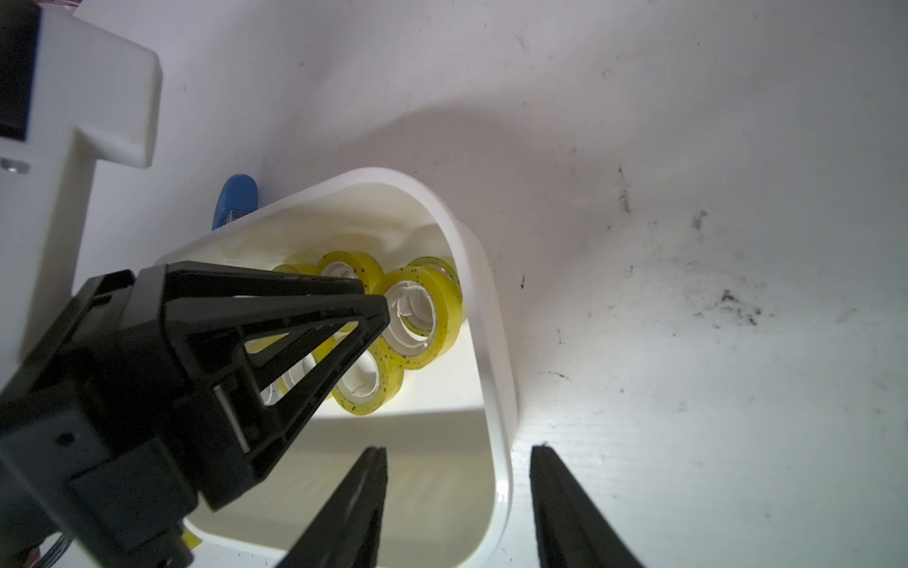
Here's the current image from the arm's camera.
From the jaws, how far left or right is the speckled yellow roll at x=414, y=351? Reply in plain English. Just about 2.2 cm to the left.
What's the camera's distance to the speckled yellow roll at x=414, y=351? Reply in plain English. I'd say 16.9 cm.
